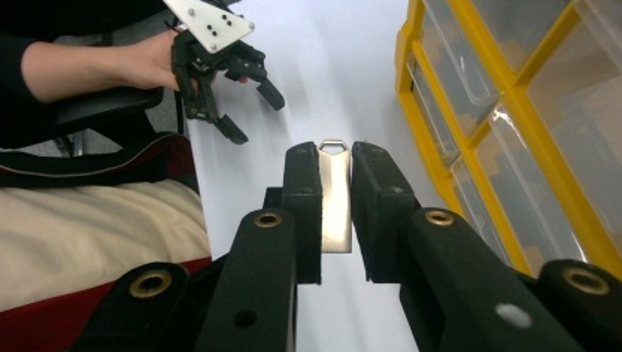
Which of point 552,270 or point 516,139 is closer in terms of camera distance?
point 552,270

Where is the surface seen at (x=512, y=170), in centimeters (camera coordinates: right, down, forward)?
(13.6, -0.4, 21.8)

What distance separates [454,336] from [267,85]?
0.384 metres

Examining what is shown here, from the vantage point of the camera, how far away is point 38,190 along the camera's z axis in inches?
16.20

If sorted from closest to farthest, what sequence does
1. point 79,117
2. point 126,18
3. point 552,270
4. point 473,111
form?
point 552,270
point 473,111
point 79,117
point 126,18

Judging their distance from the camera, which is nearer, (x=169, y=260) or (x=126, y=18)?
(x=169, y=260)

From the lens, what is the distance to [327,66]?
0.468 meters

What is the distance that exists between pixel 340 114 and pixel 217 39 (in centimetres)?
18.7

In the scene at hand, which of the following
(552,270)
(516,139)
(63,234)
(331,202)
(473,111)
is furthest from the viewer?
(63,234)

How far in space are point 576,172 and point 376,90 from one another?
0.305 meters

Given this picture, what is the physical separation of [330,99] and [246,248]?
406 mm

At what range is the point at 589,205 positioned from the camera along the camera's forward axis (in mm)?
160

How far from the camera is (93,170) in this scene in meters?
0.481

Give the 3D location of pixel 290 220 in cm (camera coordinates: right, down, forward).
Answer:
(-0.5, 1.0, 7.5)

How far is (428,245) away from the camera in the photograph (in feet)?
0.217

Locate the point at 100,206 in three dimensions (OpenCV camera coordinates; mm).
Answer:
(-288, 42, 441)

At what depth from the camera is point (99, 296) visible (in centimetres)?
36.3

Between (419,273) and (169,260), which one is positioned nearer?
(419,273)

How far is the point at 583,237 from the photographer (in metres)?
0.165

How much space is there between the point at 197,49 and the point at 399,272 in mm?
333

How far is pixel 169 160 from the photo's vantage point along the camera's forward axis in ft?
1.946

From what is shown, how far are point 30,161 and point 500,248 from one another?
56.3cm

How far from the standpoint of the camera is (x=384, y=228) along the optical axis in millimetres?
82
